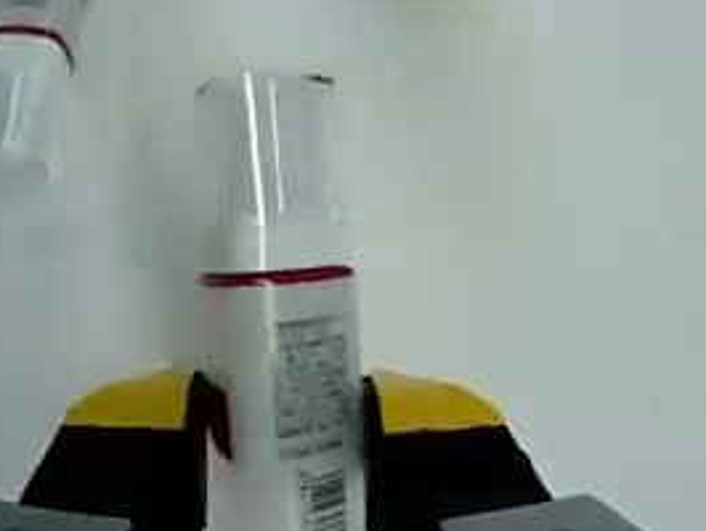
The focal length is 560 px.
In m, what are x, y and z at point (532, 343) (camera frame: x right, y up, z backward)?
(0.061, -0.029, -0.185)

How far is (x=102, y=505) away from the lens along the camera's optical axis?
0.069 meters

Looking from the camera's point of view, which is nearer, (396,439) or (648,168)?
(396,439)

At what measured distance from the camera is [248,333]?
0.105 m

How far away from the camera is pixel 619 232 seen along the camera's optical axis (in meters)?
0.199

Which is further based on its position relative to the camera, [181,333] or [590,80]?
[590,80]

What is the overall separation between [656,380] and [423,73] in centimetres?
14.9

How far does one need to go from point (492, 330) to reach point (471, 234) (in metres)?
0.033

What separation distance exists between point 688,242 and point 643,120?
55 millimetres

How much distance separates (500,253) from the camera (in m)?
0.187

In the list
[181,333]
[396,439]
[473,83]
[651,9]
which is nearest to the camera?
[396,439]

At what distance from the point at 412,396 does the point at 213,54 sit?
132 millimetres

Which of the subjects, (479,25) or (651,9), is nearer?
(479,25)

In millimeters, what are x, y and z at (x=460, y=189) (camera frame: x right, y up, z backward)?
(36, 25, -187)

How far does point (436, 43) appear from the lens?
193 mm

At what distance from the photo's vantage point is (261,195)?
10.5 centimetres

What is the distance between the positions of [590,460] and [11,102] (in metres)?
0.223

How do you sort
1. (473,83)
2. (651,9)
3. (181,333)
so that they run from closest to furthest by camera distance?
1. (181,333)
2. (473,83)
3. (651,9)

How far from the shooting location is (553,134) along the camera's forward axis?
0.198 metres

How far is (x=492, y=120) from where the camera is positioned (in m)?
0.193

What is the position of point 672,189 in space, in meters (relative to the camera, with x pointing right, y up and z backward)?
(0.135, 0.024, -0.207)

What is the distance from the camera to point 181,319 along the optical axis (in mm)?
163

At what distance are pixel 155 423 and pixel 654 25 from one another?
25.7 centimetres
